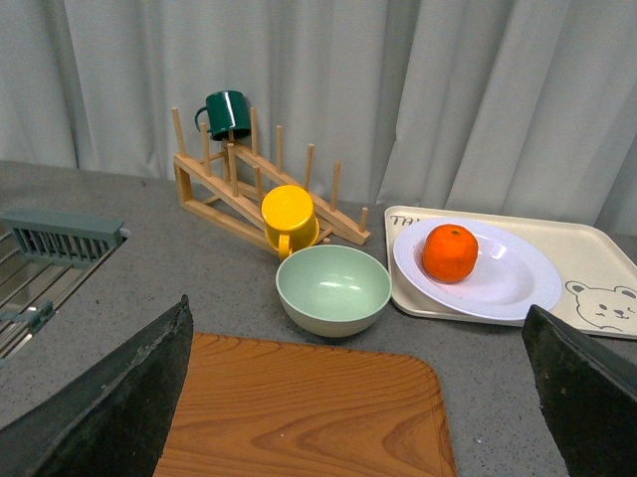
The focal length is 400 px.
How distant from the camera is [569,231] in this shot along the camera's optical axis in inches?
28.46

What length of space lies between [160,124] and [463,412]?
69.4 cm

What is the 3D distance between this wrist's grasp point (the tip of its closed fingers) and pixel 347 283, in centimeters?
42.7

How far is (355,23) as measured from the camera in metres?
0.588

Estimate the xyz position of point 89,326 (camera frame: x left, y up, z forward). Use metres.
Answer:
(0.271, -0.096, 0.465)

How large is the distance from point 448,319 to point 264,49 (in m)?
0.502

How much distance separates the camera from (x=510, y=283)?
57.8 centimetres

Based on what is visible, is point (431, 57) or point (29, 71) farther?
point (29, 71)

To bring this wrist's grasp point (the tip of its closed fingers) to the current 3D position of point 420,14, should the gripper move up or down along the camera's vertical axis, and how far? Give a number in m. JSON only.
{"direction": "up", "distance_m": 0.348}

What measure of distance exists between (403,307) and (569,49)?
45.6 centimetres

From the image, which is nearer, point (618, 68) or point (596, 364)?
point (596, 364)

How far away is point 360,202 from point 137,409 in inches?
27.59

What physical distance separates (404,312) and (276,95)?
426 millimetres

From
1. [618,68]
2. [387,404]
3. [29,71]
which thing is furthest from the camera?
[29,71]

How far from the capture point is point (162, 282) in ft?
1.764

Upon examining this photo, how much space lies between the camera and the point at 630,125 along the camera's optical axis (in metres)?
0.624

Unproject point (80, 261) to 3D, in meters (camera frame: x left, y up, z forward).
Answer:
(0.397, -0.028, 0.657)

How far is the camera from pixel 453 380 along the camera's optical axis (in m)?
0.429

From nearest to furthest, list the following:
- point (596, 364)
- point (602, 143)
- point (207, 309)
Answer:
point (596, 364) → point (207, 309) → point (602, 143)

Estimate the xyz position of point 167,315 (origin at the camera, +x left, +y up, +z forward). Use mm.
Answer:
(34, -16, 89)

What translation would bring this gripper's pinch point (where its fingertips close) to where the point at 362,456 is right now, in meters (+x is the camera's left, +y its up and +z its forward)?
(-0.029, -0.167, 0.243)

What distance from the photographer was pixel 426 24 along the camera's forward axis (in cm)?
56.8

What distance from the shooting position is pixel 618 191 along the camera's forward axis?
70.5cm

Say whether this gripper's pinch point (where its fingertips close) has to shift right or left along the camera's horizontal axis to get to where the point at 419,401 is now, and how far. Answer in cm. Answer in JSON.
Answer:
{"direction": "right", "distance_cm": 9.0}

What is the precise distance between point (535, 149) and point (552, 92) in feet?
0.304

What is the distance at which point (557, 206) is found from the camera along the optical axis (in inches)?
28.19

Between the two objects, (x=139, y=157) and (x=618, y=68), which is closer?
(x=618, y=68)
